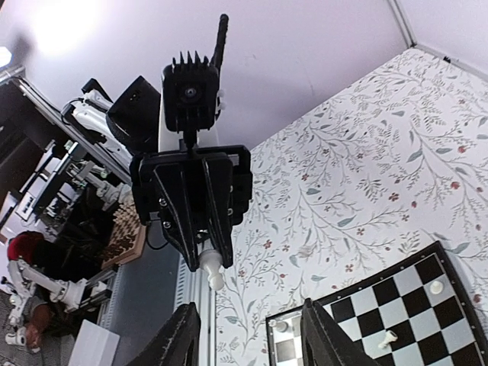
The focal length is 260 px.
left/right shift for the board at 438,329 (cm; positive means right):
22
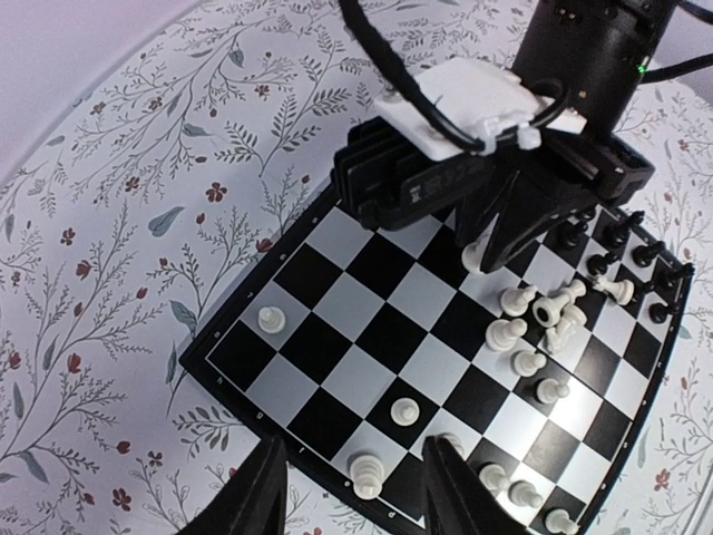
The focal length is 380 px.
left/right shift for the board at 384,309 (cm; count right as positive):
2
